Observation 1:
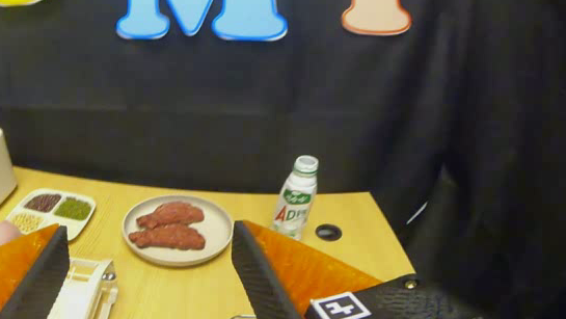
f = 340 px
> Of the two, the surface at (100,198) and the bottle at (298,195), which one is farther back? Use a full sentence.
Comparing the surface at (100,198) with the bottle at (298,195), the object at greater depth is the surface at (100,198).
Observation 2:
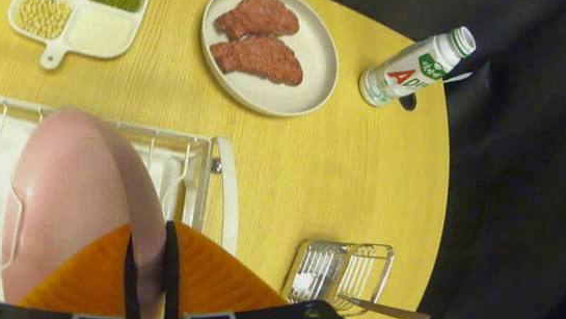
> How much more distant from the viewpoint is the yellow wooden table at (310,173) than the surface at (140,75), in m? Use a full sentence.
How much farther the yellow wooden table at (310,173) is than the surface at (140,75) from the camera: 0.097 metres.
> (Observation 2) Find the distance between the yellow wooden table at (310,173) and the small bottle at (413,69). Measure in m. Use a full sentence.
Between the yellow wooden table at (310,173) and the small bottle at (413,69), the distance is 0.199 metres.
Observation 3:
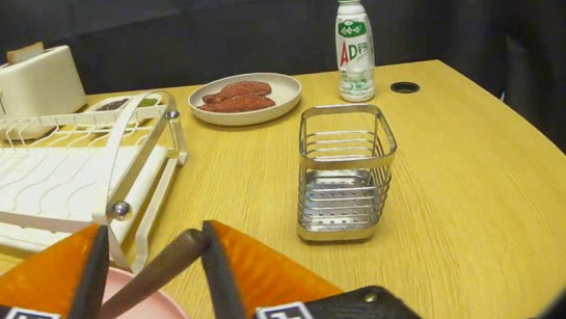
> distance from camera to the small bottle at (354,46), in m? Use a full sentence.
From where the picture was taken, the small bottle at (354,46) is about 0.487 metres away.
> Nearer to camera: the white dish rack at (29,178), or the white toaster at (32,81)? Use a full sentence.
Measured from the camera, the closer of the white dish rack at (29,178) and the white toaster at (32,81) is the white dish rack.
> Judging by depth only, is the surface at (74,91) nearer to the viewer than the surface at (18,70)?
no
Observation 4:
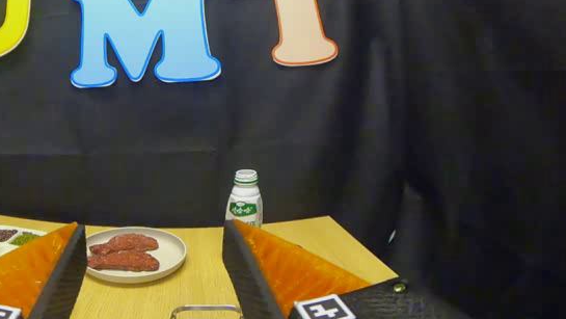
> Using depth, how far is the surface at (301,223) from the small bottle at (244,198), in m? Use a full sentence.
Measured point to point, the surface at (301,223) and the small bottle at (244,198) are 0.256 metres apart.
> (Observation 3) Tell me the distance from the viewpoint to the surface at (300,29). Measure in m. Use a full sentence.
The photo places the surface at (300,29) at a depth of 0.678 metres.
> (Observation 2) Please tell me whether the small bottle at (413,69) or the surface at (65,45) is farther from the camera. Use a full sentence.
Seen from the camera, of the small bottle at (413,69) and the surface at (65,45) the further one is the small bottle at (413,69).
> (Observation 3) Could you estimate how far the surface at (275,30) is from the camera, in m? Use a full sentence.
The distance between the lens and the surface at (275,30) is 0.679 metres.
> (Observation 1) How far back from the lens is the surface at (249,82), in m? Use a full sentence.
The surface at (249,82) appears at a camera distance of 0.647 metres.
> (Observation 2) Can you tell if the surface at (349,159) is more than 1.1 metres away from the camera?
no
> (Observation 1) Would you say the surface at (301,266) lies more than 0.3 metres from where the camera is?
no
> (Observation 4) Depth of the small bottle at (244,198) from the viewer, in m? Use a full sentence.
The distance from the camera to the small bottle at (244,198) is 0.517 metres.
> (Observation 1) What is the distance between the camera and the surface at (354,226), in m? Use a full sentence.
The range from the camera to the surface at (354,226) is 0.669 metres.
